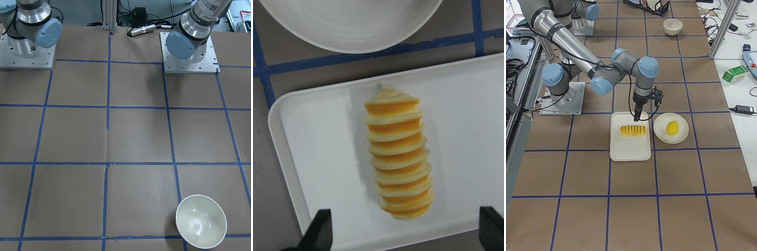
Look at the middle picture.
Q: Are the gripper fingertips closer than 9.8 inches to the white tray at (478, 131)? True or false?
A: true
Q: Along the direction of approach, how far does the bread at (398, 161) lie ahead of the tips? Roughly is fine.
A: 4 inches
